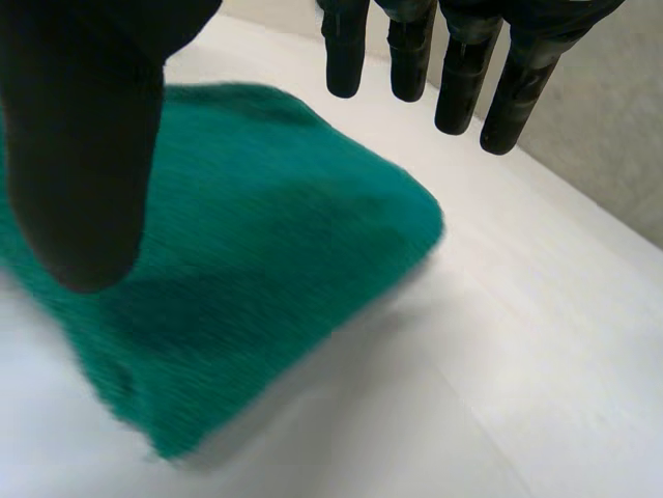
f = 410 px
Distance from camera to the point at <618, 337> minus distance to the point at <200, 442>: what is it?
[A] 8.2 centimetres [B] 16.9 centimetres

[B]

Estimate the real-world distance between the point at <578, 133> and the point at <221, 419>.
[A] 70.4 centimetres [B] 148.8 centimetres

[A]

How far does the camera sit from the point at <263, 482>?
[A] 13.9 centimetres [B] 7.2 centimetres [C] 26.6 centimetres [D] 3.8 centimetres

[A]

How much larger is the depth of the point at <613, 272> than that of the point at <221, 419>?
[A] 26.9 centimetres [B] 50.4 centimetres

[A]

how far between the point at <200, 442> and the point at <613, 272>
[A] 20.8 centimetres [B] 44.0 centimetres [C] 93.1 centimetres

[B]

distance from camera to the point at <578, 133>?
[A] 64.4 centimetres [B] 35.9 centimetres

[A]

